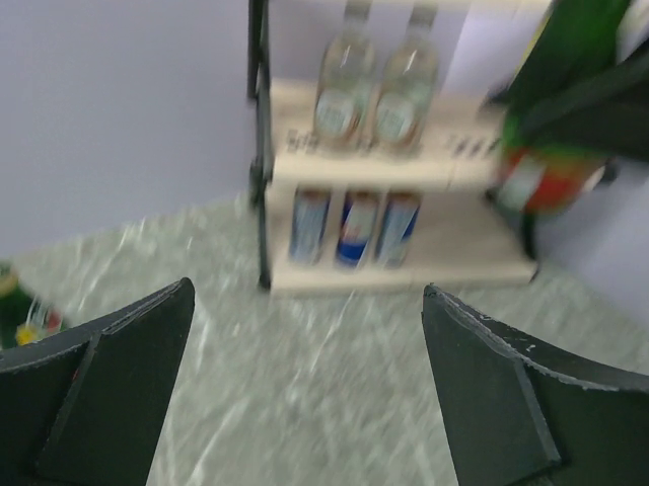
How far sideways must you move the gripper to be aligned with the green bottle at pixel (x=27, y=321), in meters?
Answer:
0.293 m to the left to line up with the green bottle at pixel (x=27, y=321).
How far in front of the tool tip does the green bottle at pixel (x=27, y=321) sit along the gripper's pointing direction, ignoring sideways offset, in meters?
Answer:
0.107 m.
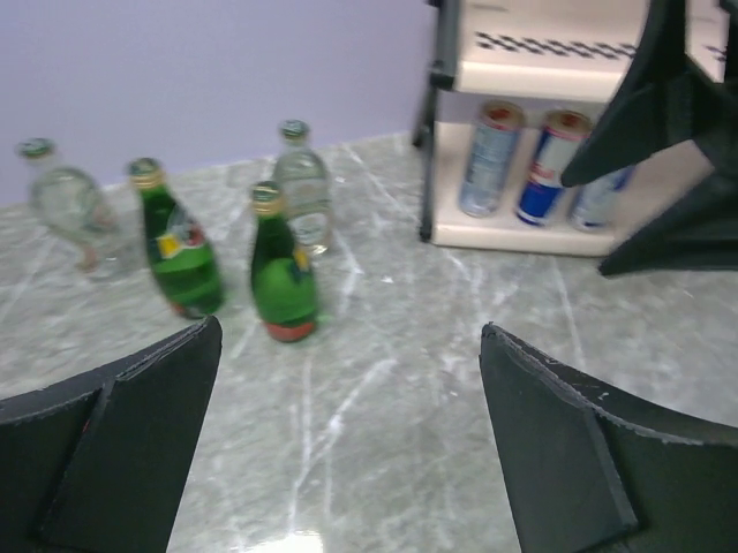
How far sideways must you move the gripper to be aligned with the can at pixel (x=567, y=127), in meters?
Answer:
0.217 m to the right to line up with the can at pixel (x=567, y=127).
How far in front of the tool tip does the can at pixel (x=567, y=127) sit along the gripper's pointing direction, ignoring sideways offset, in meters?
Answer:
0.355 m.
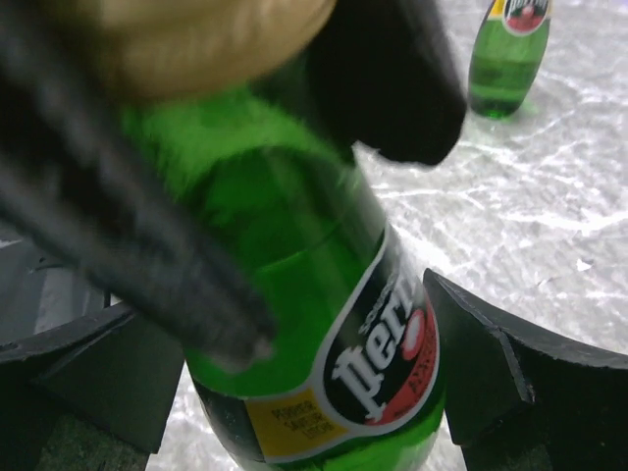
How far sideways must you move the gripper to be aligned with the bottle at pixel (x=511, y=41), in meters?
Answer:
0.183 m to the right to line up with the bottle at pixel (x=511, y=41).
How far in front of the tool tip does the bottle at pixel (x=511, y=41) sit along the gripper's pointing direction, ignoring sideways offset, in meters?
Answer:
0.290 m.
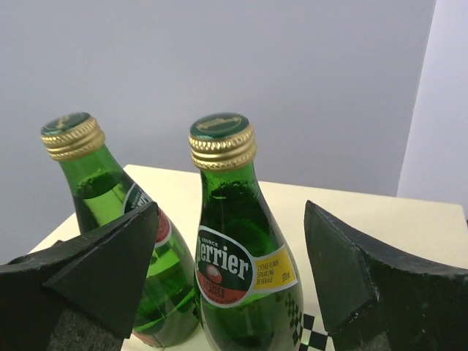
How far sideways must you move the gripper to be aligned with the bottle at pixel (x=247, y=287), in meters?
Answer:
0.010 m to the right to line up with the bottle at pixel (x=247, y=287).
